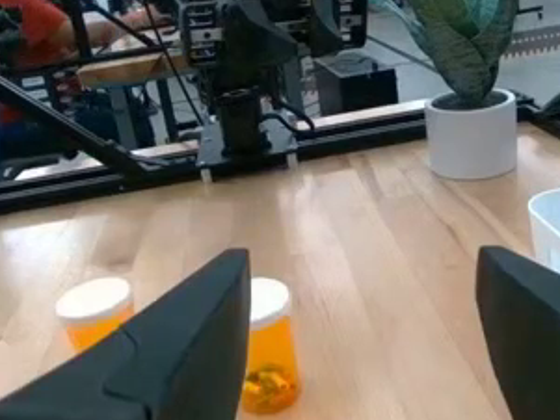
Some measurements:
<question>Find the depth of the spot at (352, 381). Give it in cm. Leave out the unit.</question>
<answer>38.2</answer>
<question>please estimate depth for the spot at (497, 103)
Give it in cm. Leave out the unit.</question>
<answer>65.4</answer>
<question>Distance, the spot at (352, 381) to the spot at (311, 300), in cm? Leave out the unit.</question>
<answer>10.9</answer>
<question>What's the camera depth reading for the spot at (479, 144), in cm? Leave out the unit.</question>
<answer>63.5</answer>
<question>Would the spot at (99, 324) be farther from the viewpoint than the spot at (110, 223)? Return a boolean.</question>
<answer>False</answer>
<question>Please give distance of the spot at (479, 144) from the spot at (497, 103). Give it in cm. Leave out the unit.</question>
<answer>5.9</answer>
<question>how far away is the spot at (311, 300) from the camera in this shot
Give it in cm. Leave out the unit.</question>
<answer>48.3</answer>
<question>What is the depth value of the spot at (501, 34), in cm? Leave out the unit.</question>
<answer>59.7</answer>
